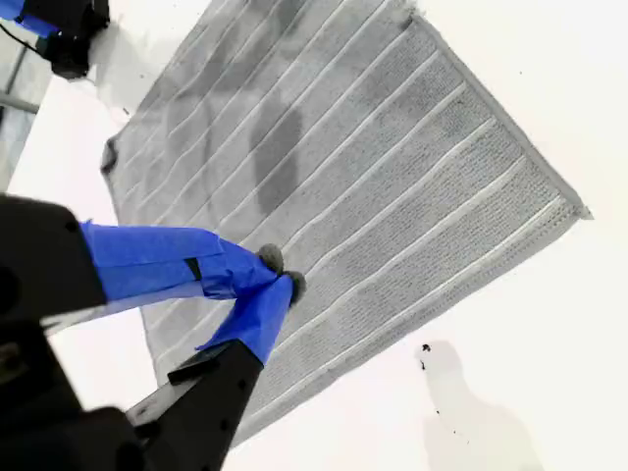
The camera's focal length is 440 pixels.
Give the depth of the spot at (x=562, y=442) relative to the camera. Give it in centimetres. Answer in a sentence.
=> The distance from the camera to the spot at (x=562, y=442) comes out to 17.3 cm.
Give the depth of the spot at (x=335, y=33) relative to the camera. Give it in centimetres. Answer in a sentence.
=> The distance from the camera to the spot at (x=335, y=33) comes out to 27.8 cm.
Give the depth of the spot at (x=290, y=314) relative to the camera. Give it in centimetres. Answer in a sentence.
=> The distance from the camera to the spot at (x=290, y=314) comes out to 26.8 cm.
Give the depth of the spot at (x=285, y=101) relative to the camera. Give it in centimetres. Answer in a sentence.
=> The distance from the camera to the spot at (x=285, y=101) comes out to 30.1 cm.
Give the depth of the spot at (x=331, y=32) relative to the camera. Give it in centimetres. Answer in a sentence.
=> The distance from the camera to the spot at (x=331, y=32) comes out to 28.0 cm.
